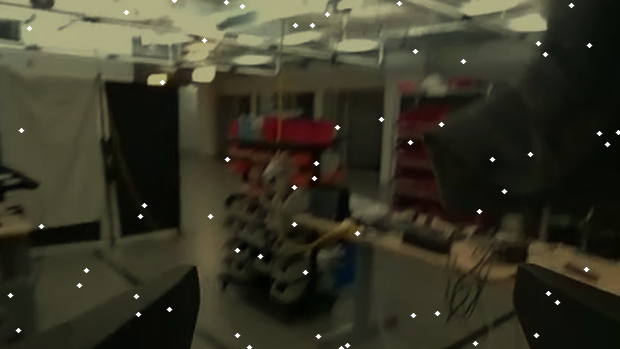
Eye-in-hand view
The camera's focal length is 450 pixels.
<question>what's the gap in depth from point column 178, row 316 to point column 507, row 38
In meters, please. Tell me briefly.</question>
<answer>5.24 metres.</answer>
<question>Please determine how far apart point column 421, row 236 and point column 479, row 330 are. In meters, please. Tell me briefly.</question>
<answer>It comes to 1.36 metres.</answer>
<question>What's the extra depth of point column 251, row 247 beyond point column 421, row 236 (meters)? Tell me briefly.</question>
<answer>Depth difference is 1.23 metres.</answer>
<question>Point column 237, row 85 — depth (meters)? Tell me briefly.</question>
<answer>Roughly 5.34 metres from the viewpoint.</answer>
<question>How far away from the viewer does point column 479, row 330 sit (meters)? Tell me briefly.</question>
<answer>Depth: 3.19 metres.</answer>
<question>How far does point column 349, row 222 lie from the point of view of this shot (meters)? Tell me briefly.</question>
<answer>Roughly 2.75 metres.</answer>
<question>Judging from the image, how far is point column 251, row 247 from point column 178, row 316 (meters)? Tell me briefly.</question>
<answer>Just about 3.51 metres.</answer>
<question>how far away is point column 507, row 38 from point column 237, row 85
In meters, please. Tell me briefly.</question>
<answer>Straight line: 3.19 metres.</answer>
